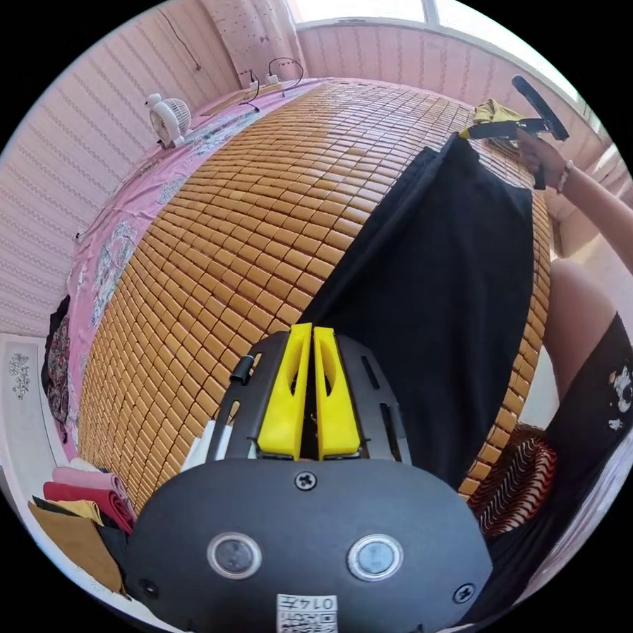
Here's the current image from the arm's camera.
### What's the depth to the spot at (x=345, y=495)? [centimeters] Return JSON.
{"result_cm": 4.0}

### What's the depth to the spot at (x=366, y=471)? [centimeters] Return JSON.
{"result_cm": 4.6}

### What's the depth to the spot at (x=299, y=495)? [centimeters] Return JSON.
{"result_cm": 4.0}

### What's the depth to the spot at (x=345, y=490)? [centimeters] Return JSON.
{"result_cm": 4.1}

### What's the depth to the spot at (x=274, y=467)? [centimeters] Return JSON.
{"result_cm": 4.6}

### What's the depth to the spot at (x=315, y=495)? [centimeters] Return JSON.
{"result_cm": 4.0}

